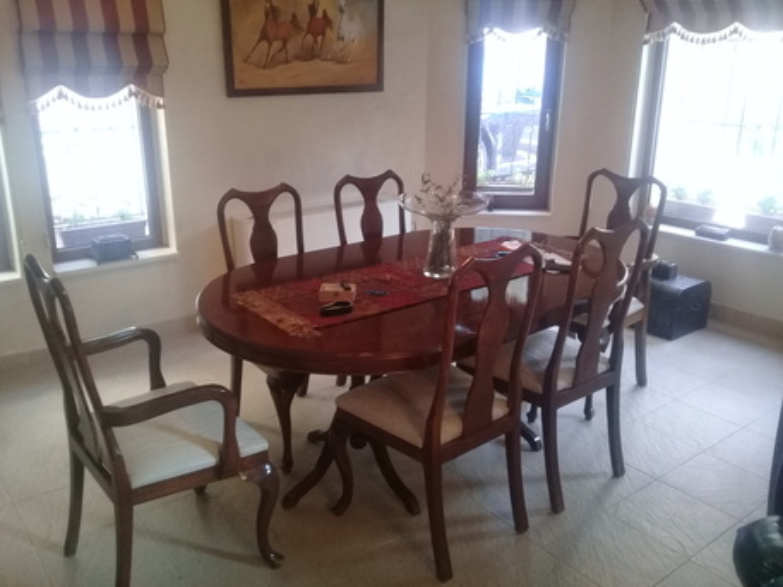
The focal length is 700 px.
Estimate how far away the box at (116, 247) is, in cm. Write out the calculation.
Edge pixels: (90, 251), (133, 244)
Physical size ≈ 23.2 cm
Size in the image = √((133 - 90)² + (251 - 244)²) = 44 px
Distance = focal length · physical size / size in the image = 700 · 23.2 / 44 = 369.1 cm
